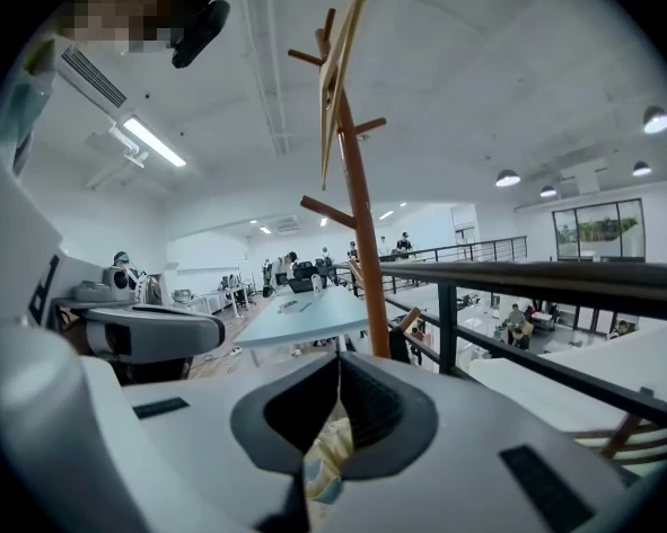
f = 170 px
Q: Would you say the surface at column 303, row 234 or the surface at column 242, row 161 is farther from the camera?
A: The surface at column 303, row 234 sits farther back.
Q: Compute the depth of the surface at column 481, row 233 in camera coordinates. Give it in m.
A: Close to 3.57 m.
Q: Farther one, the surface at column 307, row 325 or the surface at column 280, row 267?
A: The surface at column 280, row 267, I'd say.
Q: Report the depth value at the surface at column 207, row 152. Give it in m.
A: Its depth is about 2.30 m.
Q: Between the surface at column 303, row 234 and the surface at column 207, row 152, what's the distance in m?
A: Around 3.25 m.
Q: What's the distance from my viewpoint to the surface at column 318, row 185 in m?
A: Looks like 3.01 m.
